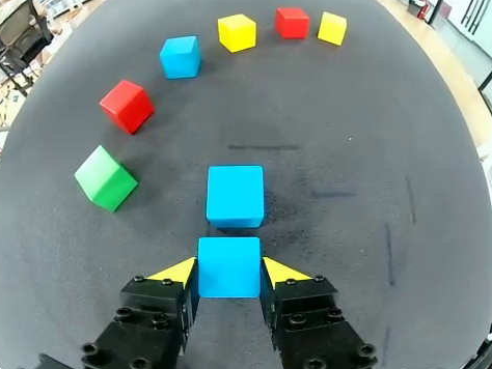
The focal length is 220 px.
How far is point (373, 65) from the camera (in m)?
0.198
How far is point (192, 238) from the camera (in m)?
0.136
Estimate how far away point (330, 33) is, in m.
0.200
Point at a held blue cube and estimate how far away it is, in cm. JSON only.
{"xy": [228, 266], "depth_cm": 9.4}
